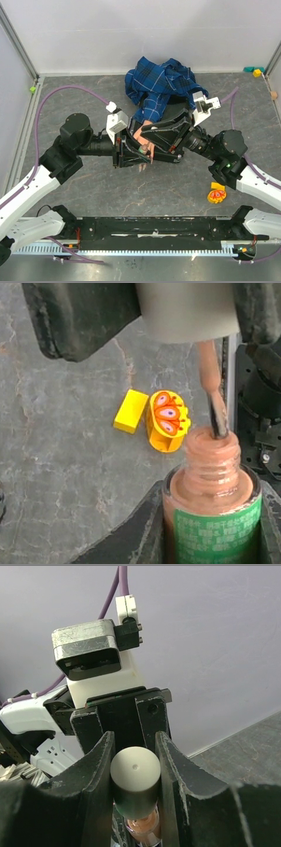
how far away is the yellow block located at (130, 410) from the camera in this shot
About 53.3 cm.
What is the direct line distance between the polish bottle located at (218, 550) and the yellow block located at (130, 410)?
About 42.9 cm.
Please compute the straight-line distance between the spot at (218, 510) and the spot at (63, 369).
About 48.4 cm.
Please give distance of the spot at (36, 368) from the spot at (144, 438).
About 15.0 cm.
How far away from the viewer does the spot at (152, 386) sit?
About 57.6 cm.
What's the range from the camera to the polish bottle located at (218, 550)?
About 10.7 cm.
Which sits in front relative to the camera, the spot at (218, 510) or the spot at (63, 369)?
The spot at (218, 510).
What is the distance between the camera and the spot at (36, 368)?
About 56.4 cm.
